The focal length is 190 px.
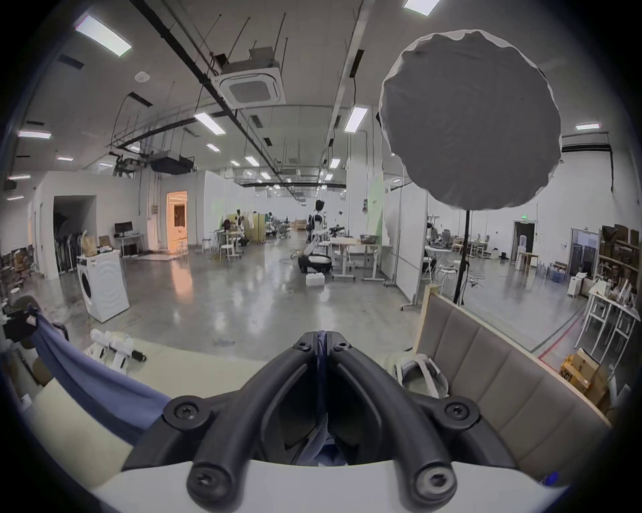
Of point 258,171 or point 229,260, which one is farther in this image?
point 258,171

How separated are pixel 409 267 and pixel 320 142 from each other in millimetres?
6155

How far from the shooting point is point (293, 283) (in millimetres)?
3443

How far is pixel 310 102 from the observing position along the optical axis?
4.67 meters

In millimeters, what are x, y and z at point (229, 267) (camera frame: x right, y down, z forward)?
(-2239, 264, 4294)

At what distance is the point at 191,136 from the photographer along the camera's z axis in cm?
495.5

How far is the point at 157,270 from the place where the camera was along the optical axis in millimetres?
3629

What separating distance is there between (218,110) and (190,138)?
2661 mm

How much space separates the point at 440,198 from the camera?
2.461 feet

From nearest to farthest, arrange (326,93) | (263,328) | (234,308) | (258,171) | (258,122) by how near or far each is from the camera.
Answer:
(263,328) < (234,308) < (326,93) < (258,122) < (258,171)

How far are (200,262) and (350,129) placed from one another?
5.27 meters

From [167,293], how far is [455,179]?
12.532ft

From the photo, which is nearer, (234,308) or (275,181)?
(234,308)

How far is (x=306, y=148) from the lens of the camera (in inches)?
264.24

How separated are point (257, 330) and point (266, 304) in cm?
68.1

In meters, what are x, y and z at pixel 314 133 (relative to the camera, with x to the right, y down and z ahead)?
(-0.261, -4.648, 6.216)

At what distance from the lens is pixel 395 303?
261.9cm

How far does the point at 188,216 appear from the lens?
5.76 meters

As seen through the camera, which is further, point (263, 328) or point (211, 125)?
point (211, 125)

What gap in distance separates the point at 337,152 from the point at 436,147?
6654 millimetres

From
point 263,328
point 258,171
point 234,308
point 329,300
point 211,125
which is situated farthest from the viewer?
point 258,171

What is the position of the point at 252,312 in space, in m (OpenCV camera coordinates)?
(-0.882, 0.713, 2.288)

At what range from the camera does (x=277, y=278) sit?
368.5cm
